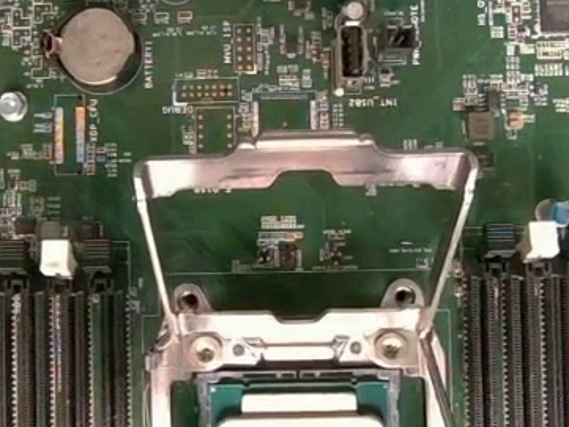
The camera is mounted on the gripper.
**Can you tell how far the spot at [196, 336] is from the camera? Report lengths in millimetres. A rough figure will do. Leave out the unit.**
155

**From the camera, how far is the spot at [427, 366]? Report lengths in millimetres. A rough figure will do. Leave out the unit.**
159

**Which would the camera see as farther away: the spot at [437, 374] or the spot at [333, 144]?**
spot at [437, 374]

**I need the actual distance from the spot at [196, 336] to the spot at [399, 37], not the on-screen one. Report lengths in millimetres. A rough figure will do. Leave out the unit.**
91

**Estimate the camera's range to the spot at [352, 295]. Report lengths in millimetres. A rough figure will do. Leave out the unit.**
163

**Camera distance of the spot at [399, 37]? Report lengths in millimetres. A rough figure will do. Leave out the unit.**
158

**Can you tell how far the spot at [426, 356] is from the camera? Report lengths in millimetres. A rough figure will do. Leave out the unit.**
159

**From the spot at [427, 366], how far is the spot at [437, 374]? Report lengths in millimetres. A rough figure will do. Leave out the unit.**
3

